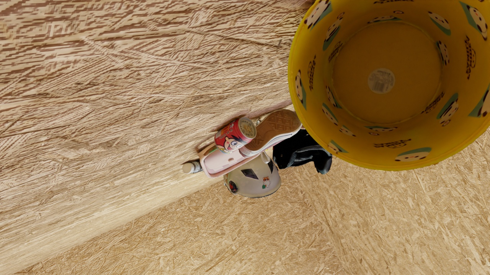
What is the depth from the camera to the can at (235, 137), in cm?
87.9
